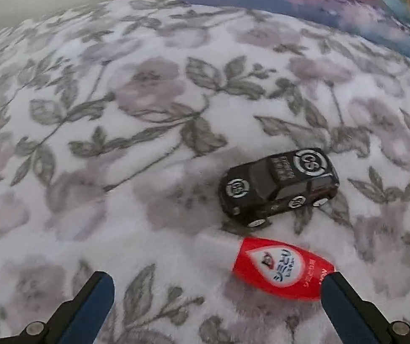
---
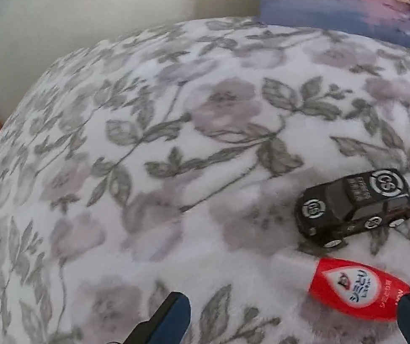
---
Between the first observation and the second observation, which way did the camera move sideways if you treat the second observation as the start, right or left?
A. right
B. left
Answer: A
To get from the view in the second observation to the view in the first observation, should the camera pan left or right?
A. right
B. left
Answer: A
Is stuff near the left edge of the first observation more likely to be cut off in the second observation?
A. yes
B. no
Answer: B
